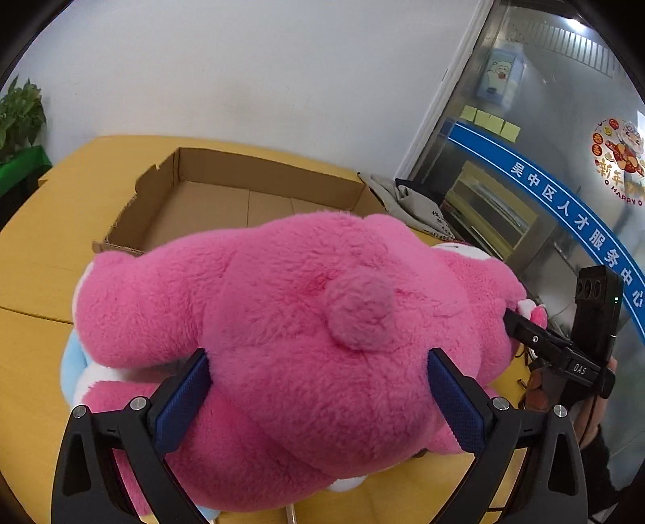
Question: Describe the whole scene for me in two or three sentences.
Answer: A large, fluffy pink plush toy lies on a yellow tabletop between two black gripper jaws with dark blue pads, and an open cardboard box sits behind it. On the right, someone is holding another black device in front of a glass door with a blue strip of white Chinese characters and a round festive sticker. A leafy green plant stands at the left edge against a pale wall.

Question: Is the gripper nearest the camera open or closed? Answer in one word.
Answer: Open

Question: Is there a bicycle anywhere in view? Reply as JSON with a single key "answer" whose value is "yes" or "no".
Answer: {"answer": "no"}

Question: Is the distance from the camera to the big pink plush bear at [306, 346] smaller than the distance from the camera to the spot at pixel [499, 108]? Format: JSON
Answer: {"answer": true}

